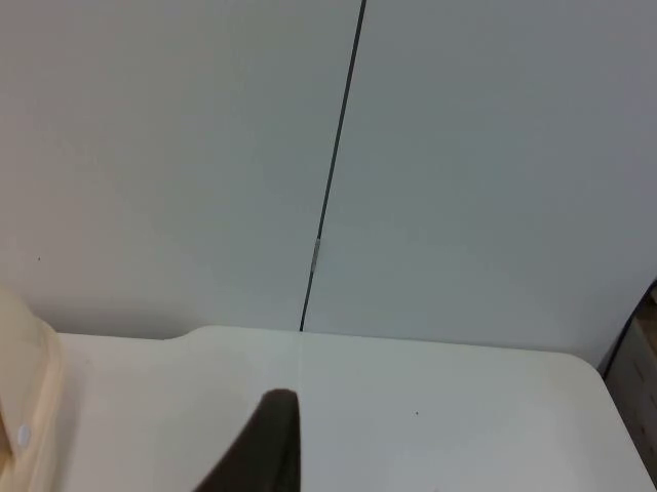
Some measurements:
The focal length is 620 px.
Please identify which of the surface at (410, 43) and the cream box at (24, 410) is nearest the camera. The cream box at (24, 410).
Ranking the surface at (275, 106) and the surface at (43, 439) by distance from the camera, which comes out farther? The surface at (275, 106).
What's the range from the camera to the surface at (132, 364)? About 68.7 cm.
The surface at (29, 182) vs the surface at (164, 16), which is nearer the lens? The surface at (164, 16).
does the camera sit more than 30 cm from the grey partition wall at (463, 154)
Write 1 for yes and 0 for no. 1
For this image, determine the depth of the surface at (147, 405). About 64.8 cm.
